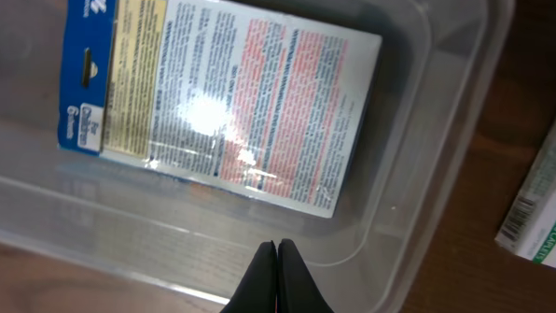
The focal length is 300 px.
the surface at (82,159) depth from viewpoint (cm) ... 20.6
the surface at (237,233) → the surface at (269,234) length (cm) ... 2.1
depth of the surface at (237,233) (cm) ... 20.2
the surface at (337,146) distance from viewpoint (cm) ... 15.5
